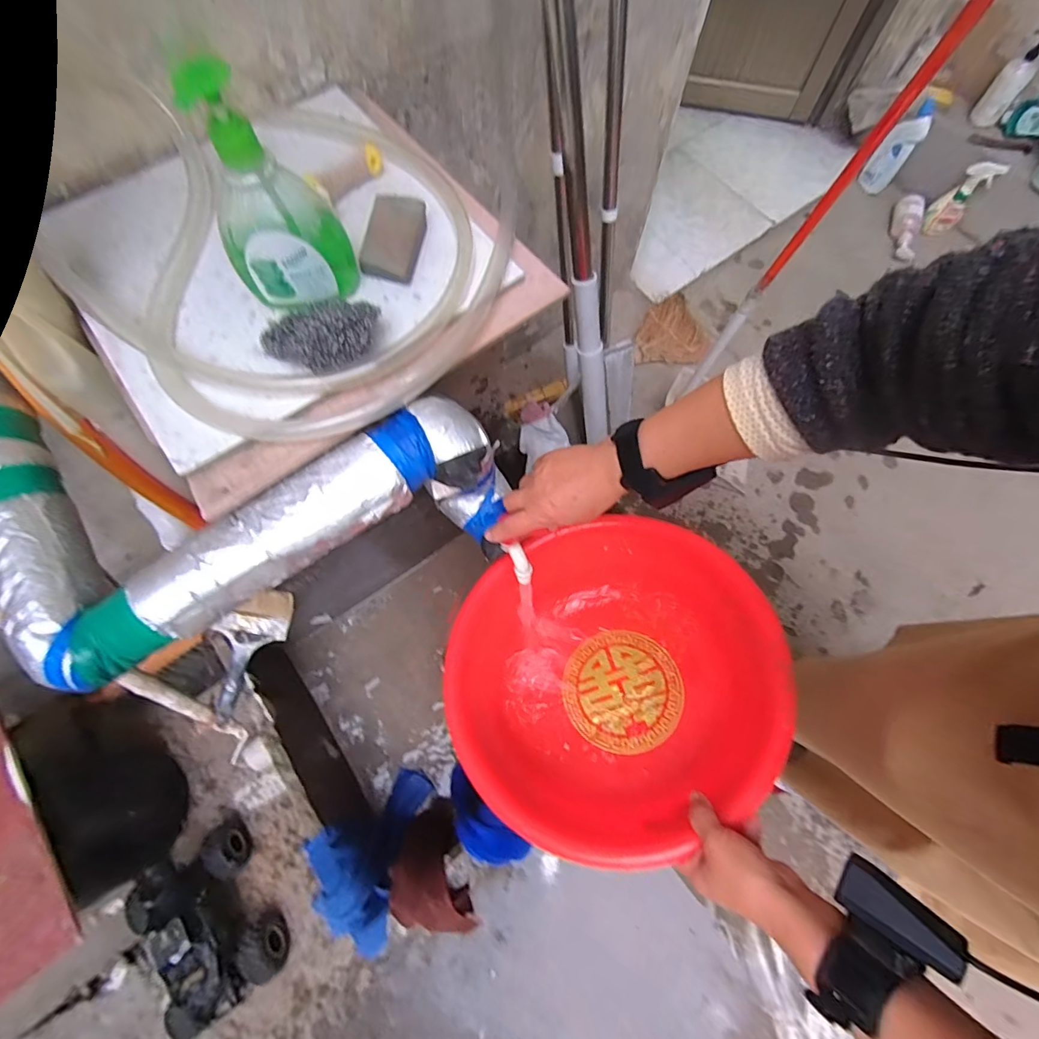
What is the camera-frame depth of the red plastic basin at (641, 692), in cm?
58.2
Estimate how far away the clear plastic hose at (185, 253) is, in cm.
45.0
